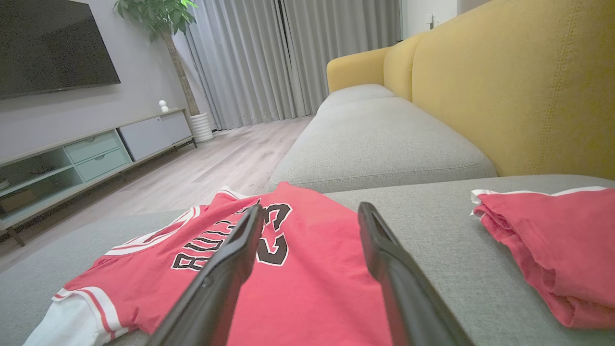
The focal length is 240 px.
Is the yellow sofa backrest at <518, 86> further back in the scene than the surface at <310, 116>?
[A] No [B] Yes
A
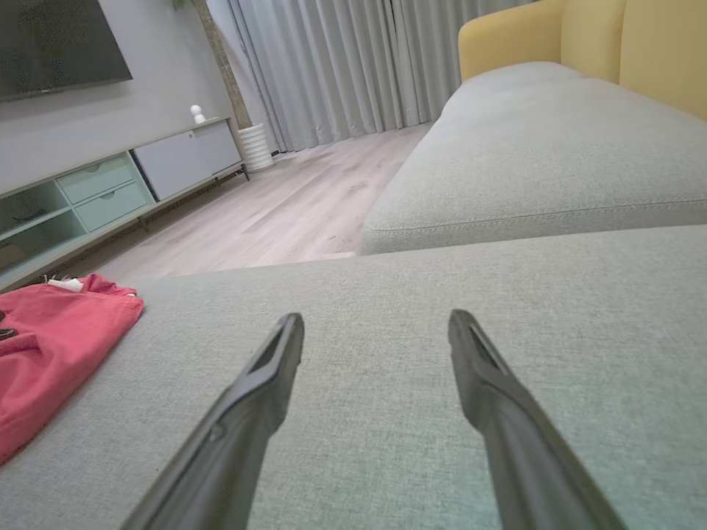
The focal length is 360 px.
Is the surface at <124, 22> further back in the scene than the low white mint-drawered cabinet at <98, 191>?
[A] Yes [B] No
A
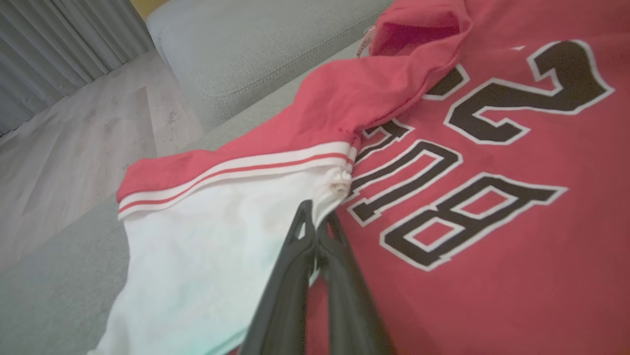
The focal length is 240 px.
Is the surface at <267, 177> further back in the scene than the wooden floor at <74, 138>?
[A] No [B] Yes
A
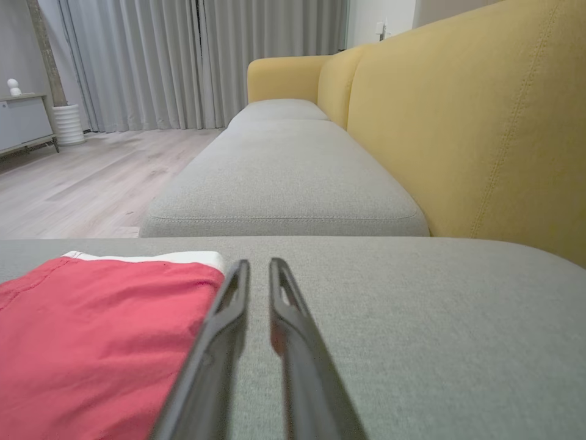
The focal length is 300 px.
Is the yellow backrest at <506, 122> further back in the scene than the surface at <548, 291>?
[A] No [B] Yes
B
